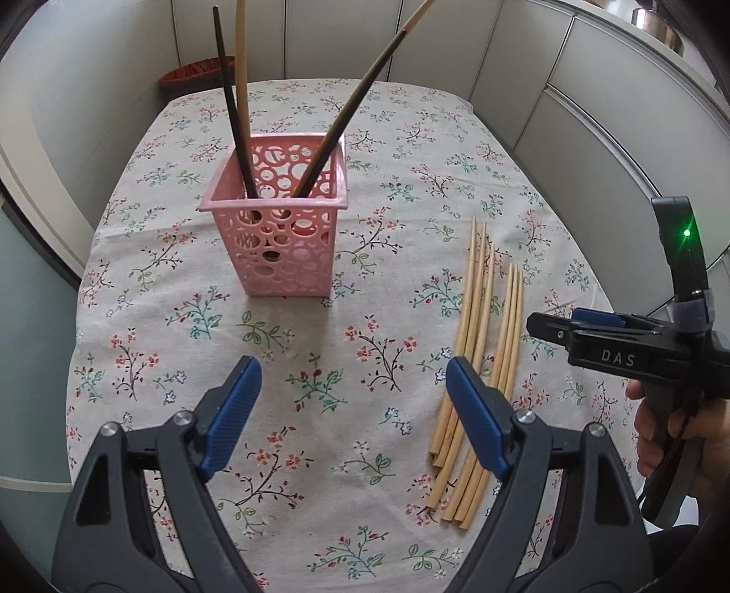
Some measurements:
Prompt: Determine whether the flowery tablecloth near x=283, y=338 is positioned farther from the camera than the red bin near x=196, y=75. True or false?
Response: False.

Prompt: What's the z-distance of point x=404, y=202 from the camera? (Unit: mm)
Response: 280

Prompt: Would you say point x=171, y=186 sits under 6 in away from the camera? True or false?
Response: False.

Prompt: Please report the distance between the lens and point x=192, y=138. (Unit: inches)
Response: 12.1

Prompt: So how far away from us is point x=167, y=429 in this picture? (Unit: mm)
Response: 63

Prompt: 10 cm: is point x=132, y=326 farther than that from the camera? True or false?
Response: True.

